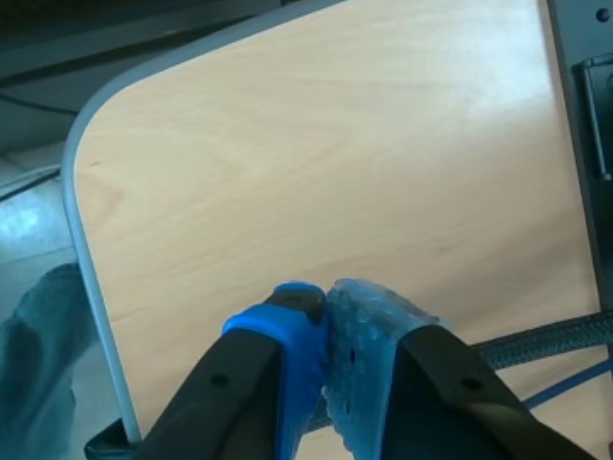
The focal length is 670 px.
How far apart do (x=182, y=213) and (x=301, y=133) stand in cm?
6.8

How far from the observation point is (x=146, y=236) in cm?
32.2

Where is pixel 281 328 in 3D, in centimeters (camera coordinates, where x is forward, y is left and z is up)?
(10.8, 0.4, -1.6)

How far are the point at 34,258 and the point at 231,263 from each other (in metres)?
0.85

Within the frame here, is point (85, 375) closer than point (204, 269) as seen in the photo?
No

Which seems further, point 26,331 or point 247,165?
point 26,331

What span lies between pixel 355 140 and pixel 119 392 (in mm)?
171

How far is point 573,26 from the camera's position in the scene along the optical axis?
1.039 ft

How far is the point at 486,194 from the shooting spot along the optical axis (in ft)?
1.07

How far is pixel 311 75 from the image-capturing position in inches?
12.60

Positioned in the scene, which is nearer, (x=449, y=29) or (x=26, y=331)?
(x=449, y=29)

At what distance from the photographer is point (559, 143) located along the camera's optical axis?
1.071 ft

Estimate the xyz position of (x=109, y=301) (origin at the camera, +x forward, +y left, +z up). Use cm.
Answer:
(32.4, 9.7, -3.5)

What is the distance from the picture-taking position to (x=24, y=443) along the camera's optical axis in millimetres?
612

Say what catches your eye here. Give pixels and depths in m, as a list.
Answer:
- wooden desk (396, 157): 0.324 m

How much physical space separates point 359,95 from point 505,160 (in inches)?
2.98

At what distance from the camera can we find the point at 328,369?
0.424 feet

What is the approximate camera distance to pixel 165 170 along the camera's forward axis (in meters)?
0.32
